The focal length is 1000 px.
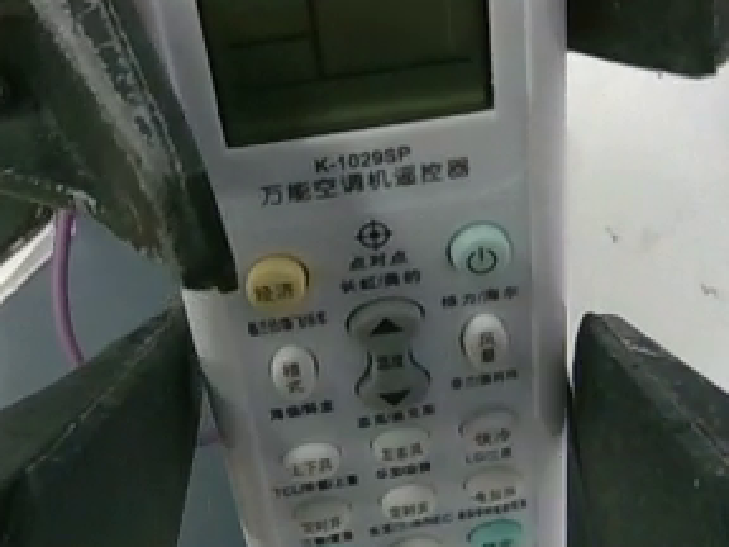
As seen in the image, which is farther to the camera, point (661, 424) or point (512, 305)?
point (512, 305)

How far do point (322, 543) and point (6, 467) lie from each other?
65mm

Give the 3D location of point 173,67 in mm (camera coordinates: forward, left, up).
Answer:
(104, 20, 22)

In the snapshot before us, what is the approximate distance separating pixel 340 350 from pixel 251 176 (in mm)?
27

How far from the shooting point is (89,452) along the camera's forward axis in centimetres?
10.3

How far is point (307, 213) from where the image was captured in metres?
0.116

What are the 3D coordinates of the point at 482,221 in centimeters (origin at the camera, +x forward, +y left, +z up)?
(11.9, -1.4, 0.6)

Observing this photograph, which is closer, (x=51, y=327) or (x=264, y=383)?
(x=264, y=383)

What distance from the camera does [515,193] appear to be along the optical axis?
11.7 cm

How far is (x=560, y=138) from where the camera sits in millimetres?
115

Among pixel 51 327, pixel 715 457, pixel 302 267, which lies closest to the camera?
pixel 715 457

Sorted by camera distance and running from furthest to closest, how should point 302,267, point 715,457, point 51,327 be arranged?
point 51,327, point 302,267, point 715,457

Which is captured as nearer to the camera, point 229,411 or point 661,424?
point 661,424

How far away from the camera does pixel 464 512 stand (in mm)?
145

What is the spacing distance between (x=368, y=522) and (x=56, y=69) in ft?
0.253

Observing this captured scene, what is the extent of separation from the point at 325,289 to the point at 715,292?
268 millimetres

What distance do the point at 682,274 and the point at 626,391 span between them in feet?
0.859

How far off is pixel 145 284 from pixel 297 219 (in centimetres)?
56.0

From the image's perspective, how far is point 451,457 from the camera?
0.139m

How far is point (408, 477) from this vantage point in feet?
0.459

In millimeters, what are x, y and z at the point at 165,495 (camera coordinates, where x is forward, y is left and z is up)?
(135, 26, -29)

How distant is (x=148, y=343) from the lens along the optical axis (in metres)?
0.131

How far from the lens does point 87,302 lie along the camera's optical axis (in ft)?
2.329
